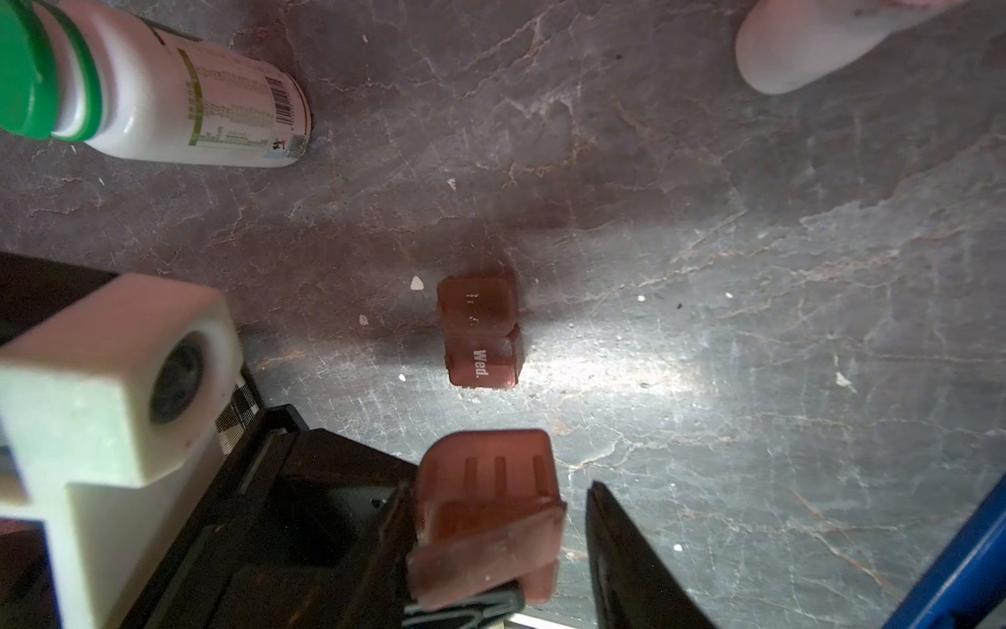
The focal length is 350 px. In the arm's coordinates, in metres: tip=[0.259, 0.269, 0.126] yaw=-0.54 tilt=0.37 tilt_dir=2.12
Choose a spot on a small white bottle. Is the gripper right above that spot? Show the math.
Small white bottle: at (110, 82)
Spot straight below the gripper: (493, 507)
Gap right in the picture ≈ -0.146 m
Gap up in the picture ≈ 0.111 m
Picture right, in the arm's axes = (cos(yaw), sin(yaw)) = (cos(-0.54), sin(-0.54)) = (0.858, -0.514)
Picture up, in the arm's axes = (-sin(yaw), cos(yaw)) = (0.514, 0.858)
Move = gap right * picture right + gap up * picture up = -0.146 * (0.858, -0.514) + 0.111 * (0.514, 0.858) = (-0.068, 0.170) m
New position = tip + move = (0.259, 0.269) + (-0.068, 0.170) = (0.191, 0.439) m
Length of the move = sqrt((-0.068)^2 + 0.170^2) = 0.183 m
Lined up (within 0.02 m)? 0.183 >= 0.02, so no
